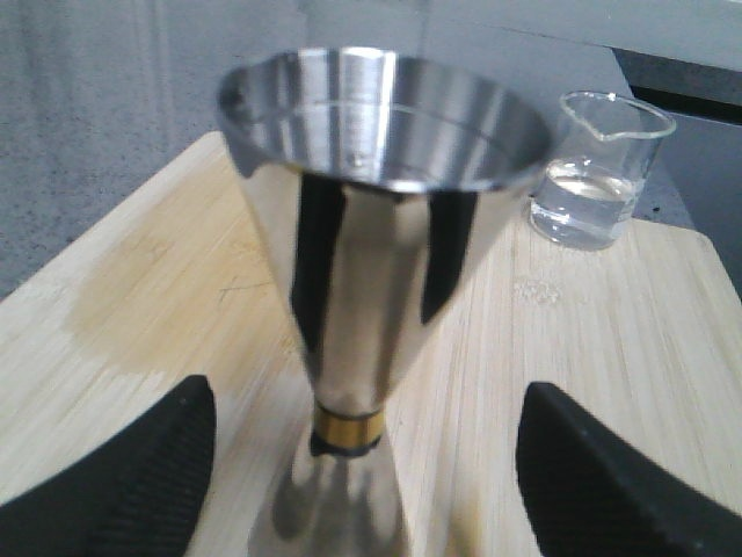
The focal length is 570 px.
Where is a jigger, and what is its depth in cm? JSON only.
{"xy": [385, 163], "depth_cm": 10.3}
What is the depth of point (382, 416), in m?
0.112
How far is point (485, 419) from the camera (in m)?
0.187
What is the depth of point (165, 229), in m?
0.248
